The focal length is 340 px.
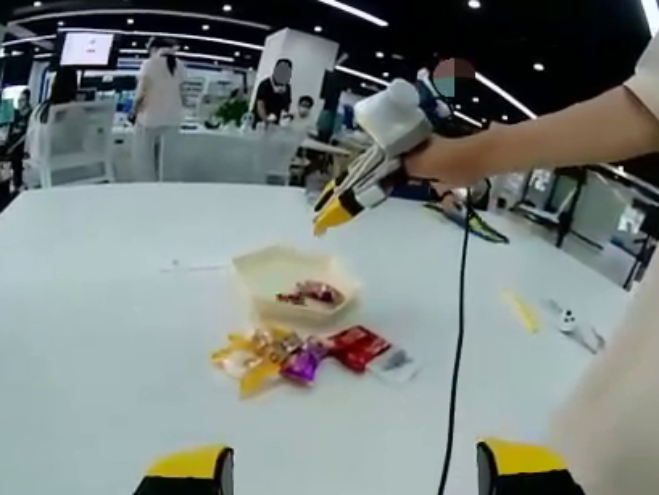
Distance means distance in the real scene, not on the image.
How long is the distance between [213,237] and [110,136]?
1696 millimetres

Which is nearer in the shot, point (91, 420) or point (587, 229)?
point (91, 420)

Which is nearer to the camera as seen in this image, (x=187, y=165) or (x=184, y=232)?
(x=184, y=232)

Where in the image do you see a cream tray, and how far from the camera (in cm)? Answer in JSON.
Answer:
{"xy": [292, 266], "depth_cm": 61.9}

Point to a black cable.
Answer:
(455, 376)

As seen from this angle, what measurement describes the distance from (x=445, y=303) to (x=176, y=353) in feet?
1.616

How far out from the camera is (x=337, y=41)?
5.496 meters

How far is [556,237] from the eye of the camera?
6.283ft

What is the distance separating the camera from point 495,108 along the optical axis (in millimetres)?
5385

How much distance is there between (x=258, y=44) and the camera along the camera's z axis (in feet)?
18.831

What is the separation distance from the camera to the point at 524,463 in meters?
0.074

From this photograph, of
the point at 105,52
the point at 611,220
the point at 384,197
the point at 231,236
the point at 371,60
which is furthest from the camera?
the point at 371,60

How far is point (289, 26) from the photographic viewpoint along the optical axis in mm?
5111

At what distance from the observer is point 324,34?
17.468 feet

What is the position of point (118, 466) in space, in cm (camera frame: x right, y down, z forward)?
(-18.7, 17.9, 20.5)

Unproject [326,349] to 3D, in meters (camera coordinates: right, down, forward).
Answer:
(-0.005, 0.127, 0.413)

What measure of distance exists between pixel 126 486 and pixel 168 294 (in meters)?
0.309

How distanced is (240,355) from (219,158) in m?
1.083

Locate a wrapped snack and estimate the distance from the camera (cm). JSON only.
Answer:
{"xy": [311, 292], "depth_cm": 53.8}

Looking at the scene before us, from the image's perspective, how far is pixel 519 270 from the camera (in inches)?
38.88
